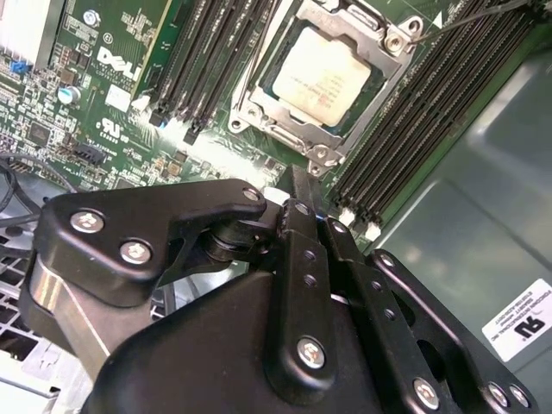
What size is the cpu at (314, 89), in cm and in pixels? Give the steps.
Physical span ≈ 4.5 cm
Opposite edges: (299, 116), (342, 41)
Span in pixels = √((342 − 299)² + (116 − 41)²) = 86 px
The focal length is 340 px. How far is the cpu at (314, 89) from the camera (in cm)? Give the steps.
Depth = focal length × physical span ÷ span in pixels = 340 × 4.5 ÷ 86 = 17.8 cm
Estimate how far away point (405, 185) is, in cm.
21.9
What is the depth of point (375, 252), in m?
0.124
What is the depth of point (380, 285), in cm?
9.7
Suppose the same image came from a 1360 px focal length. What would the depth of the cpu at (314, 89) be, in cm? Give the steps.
Depth = focal length × physical span ÷ span in pixels = 1360 × 4.5 ÷ 86 = 71.2 cm
